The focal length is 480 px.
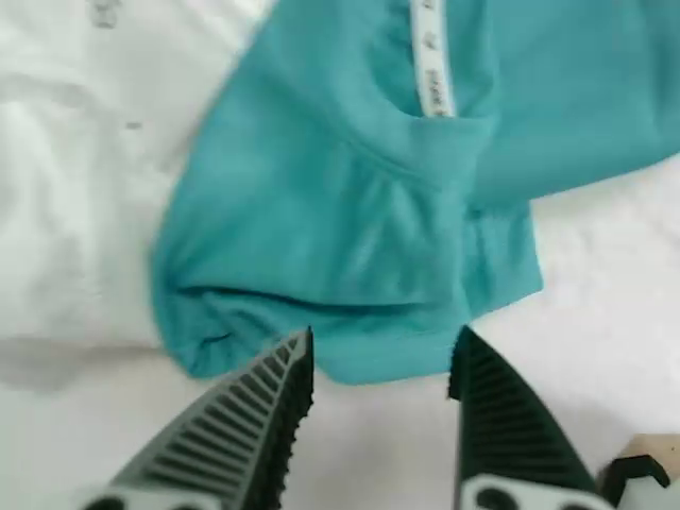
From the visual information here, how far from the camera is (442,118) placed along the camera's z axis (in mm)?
172

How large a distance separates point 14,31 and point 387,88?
147mm

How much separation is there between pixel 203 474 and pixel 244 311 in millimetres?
117

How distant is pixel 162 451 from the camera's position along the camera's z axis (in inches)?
3.43

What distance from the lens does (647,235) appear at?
0.560ft

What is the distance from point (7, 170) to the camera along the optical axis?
177 millimetres

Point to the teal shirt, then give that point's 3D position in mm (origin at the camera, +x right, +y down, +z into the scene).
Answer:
(351, 213), at (4, -17, 187)

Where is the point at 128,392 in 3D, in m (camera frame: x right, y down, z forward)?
(-0.113, 0.072, 0.255)

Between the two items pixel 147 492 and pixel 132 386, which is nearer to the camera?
pixel 147 492

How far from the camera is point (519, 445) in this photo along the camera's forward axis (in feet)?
0.29

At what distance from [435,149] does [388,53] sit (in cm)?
4.0

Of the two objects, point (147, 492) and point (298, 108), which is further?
point (298, 108)

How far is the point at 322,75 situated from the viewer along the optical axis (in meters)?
0.18

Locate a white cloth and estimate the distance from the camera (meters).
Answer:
(64, 159), 0.181 meters

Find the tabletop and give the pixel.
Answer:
(595, 308)

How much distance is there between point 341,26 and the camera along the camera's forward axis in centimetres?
17.3

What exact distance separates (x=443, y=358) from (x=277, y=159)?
103 millimetres

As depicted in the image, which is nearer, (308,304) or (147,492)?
(147,492)

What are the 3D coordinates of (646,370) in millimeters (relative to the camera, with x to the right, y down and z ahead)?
(114, 43, 179)

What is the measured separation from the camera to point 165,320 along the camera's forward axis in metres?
0.20
